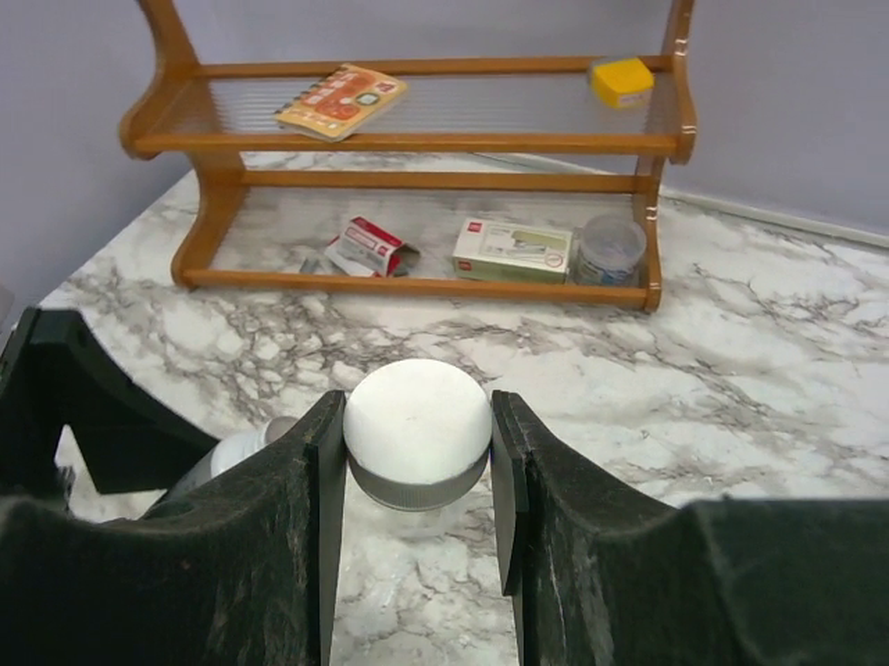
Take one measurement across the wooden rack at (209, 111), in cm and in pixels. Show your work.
True size ≈ 48.1 cm
Edges: (132, 155), (689, 155)
Size in the image = 689 - 132 = 557 px
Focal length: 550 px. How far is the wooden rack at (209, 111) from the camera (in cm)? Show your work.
Depth = focal length · true size / size in the image = 550 · 48.1 / 557 = 47.5 cm
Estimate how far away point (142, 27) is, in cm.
65.7
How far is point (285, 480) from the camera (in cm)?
8.8
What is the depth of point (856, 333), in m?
0.487
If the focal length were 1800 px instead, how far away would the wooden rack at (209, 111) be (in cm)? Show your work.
Depth = focal length · true size / size in the image = 1800 · 48.1 / 557 = 155.4 cm
